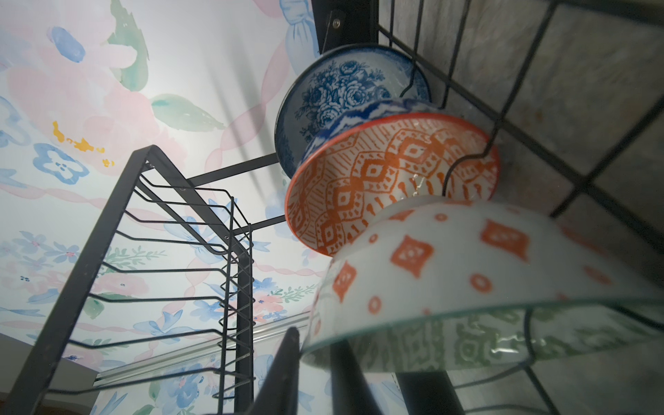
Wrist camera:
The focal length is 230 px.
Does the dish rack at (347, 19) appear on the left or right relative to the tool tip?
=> I'm going with right.
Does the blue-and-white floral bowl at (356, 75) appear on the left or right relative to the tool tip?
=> I'm going with right.
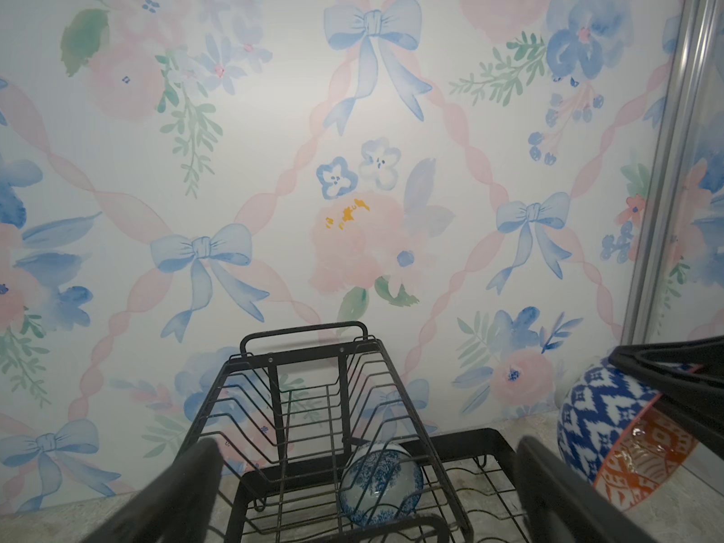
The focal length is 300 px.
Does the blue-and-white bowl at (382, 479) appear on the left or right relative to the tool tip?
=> I'm going with right.
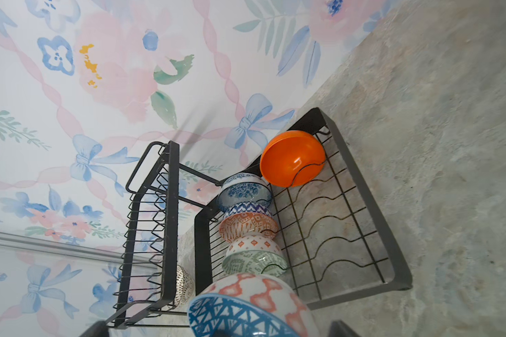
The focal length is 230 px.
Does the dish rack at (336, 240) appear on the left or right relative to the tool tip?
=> I'm going with right.
